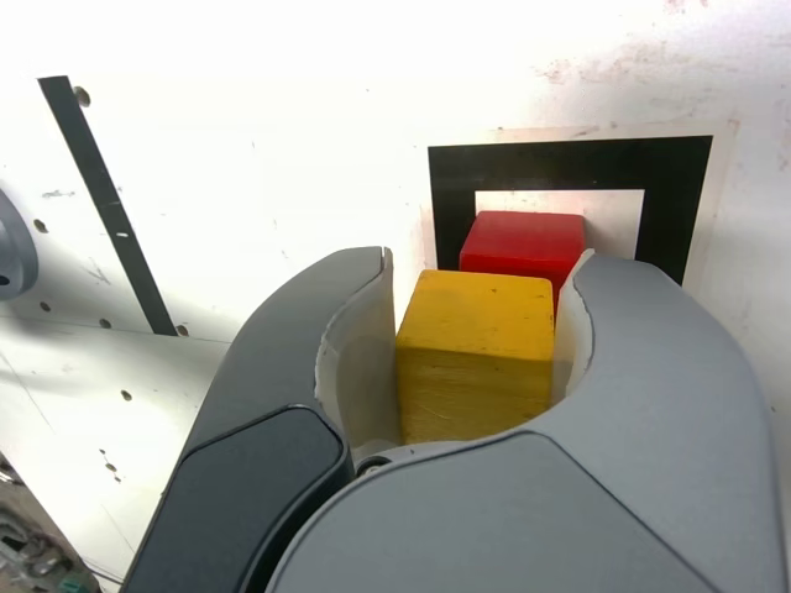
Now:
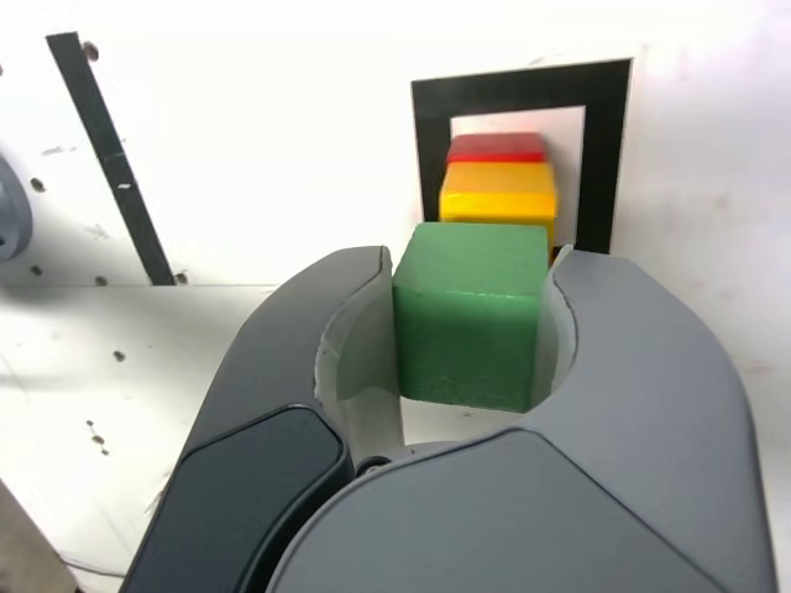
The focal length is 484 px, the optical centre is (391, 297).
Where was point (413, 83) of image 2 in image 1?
[430, 149]
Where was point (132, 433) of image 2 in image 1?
[142, 465]
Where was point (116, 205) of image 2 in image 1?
[116, 253]
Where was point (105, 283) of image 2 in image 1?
[110, 326]
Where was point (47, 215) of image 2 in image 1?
[51, 255]
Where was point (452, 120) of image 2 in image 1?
[477, 194]
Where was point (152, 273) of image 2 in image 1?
[154, 322]
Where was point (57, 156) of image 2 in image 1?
[56, 199]
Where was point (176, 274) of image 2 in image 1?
[176, 326]
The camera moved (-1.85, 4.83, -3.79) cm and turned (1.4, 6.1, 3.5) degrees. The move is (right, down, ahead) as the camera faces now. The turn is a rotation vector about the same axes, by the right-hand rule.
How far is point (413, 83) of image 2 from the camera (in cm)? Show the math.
Same point in image 1: (430, 149)
Lens distortion: small
Corrected for the turn = (430, 149) rotated by (-1.4, -6.1, -3.5) degrees = (370, 162)
Shift in y = 162 - 83 = 79 px
Pixels from centre = 162 - 297 = -135 px
Depth = (focal length * move down - pixels from centre * move ahead) / shift = (484 * 4.83 - (-135) * (-3.79)) / 79 = (2337.72 - 511.65) / 79 = 1826.07 / 79 = 23.1 cm
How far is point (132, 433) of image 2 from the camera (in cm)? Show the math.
Same point in image 1: (142, 465)
Lens distortion: small
Corrected for the turn = (142, 465) rotated by (-1.4, -6.1, -3.5) degrees = (82, 507)
Shift in y = 507 - 433 = 74 px
Pixels from centre = 507 - 297 = 210 px
Depth = (focal length * move down - pixels from centre * move ahead) / shift = (484 * 4.83 - 210 * (-3.79)) / 74 = (2337.72 - (-795.9)) / 74 = 3133.62 / 74 = 42.3 cm
